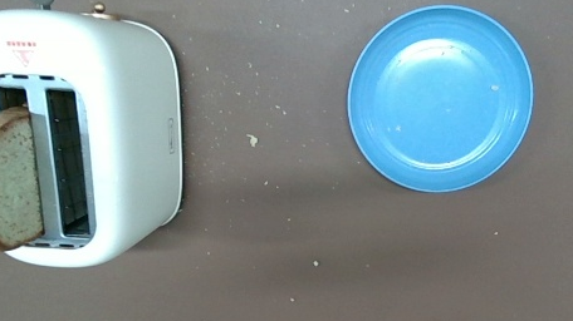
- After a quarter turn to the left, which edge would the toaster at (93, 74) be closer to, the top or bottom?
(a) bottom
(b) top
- a
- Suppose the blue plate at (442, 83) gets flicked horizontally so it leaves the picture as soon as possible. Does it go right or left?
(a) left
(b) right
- b
